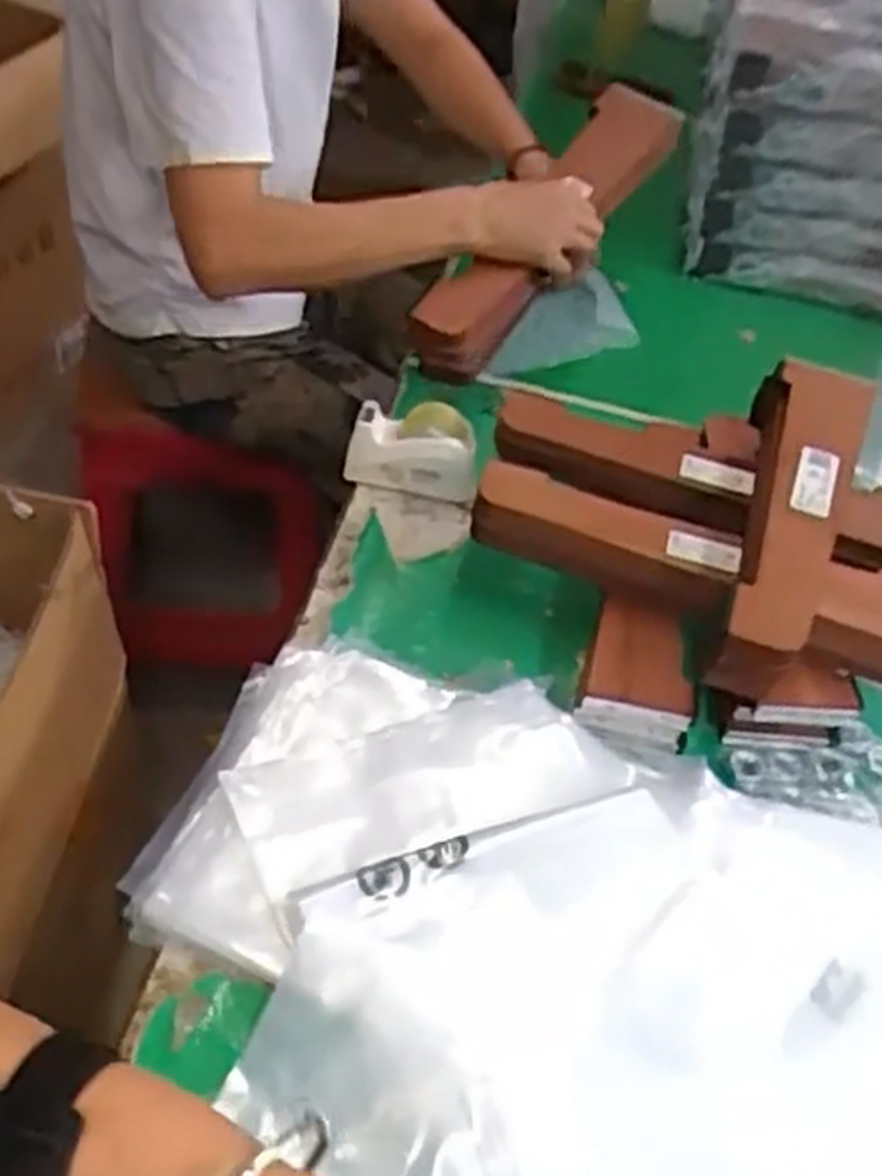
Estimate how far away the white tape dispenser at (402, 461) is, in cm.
100.3
